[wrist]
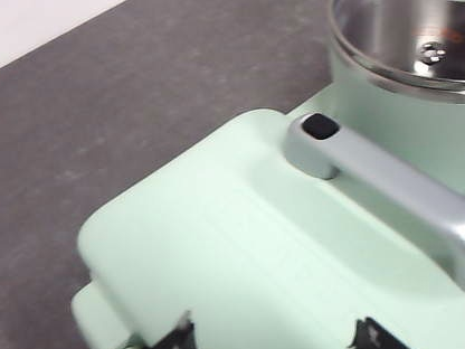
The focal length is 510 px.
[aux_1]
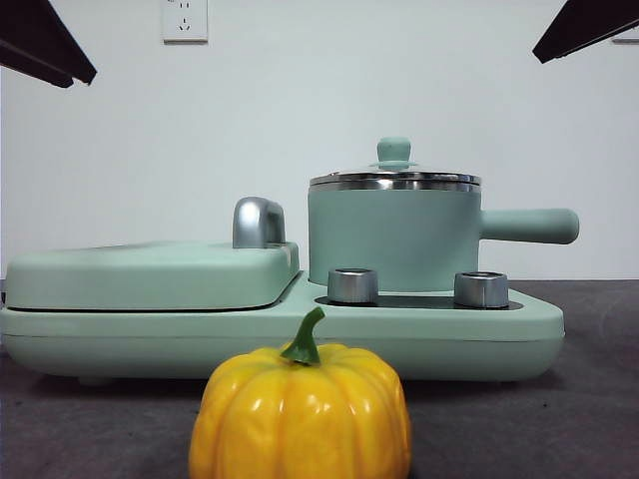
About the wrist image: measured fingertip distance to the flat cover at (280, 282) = 0.150 meters
